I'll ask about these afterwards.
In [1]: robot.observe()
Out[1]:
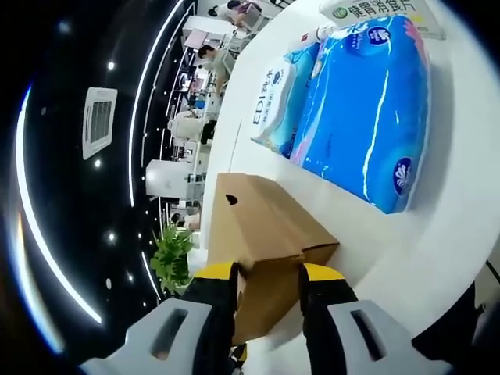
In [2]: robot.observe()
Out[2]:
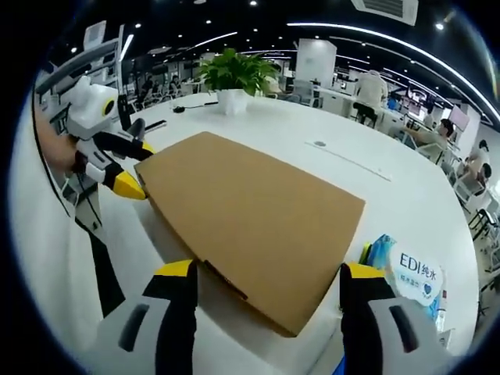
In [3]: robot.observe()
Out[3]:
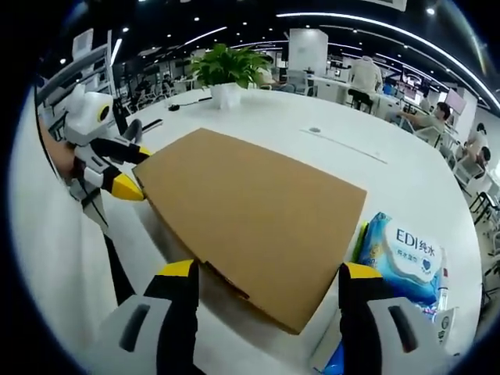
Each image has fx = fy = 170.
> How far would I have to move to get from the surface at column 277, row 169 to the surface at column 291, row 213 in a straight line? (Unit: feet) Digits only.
0.2
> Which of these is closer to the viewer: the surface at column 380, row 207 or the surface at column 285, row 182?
surface at column 285, row 182
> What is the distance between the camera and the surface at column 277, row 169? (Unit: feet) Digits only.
0.6
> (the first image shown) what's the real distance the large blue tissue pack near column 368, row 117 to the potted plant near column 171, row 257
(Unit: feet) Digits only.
2.8
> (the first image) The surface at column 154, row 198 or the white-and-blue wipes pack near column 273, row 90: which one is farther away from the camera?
surface at column 154, row 198
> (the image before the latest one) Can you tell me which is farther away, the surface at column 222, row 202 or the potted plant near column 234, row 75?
potted plant near column 234, row 75
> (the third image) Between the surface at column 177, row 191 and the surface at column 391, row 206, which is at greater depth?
surface at column 391, row 206
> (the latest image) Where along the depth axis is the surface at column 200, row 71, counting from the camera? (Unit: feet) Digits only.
1.8
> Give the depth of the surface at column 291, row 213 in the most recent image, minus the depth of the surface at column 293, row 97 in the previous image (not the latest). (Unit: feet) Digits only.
-8.0
